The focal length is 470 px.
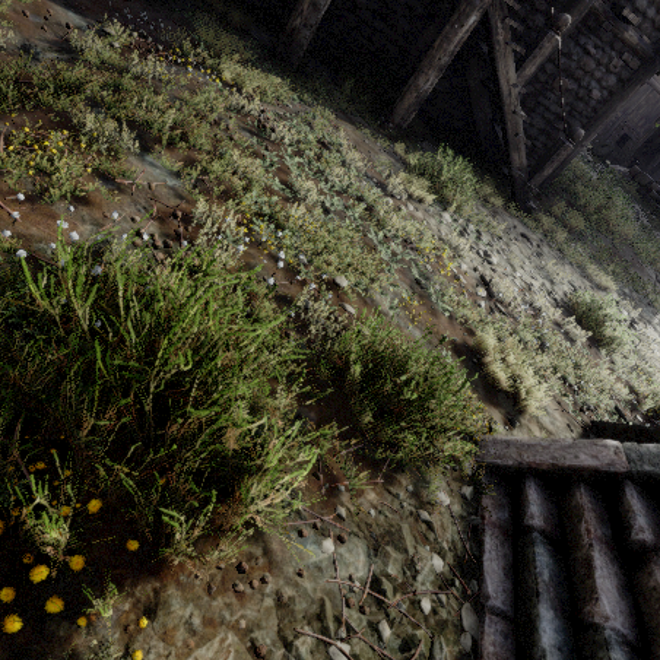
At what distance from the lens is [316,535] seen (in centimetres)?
256

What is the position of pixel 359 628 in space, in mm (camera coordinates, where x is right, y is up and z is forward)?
(149, -1525, 2350)

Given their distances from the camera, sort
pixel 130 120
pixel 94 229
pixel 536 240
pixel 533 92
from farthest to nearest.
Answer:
pixel 533 92
pixel 536 240
pixel 130 120
pixel 94 229

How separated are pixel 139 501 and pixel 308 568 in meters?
0.95

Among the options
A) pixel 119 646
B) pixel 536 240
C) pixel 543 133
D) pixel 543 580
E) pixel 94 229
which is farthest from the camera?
pixel 543 133

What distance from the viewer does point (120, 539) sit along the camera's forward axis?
2.01 meters

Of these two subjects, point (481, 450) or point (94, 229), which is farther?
point (481, 450)

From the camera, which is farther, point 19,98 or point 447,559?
point 19,98

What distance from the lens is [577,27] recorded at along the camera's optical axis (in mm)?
10465

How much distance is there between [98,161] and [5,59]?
2271mm

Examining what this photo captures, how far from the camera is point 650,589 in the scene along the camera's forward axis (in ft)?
9.31

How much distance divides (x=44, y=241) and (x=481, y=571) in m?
3.50

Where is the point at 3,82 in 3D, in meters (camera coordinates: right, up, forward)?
(-2.99, 2.26, 4.22)

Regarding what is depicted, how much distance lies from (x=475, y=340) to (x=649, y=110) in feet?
138

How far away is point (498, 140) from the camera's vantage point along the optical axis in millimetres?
10836

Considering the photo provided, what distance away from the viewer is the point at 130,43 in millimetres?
6076

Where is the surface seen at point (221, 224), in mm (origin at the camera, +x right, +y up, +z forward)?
(-956, 920, 4066)

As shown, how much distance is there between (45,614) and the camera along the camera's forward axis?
1.70m

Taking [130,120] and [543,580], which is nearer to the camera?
[543,580]

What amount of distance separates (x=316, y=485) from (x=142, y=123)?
3.80m

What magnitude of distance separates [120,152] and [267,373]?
7.57ft

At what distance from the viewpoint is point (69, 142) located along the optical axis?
11.9 feet

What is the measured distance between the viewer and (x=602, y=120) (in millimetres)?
11825
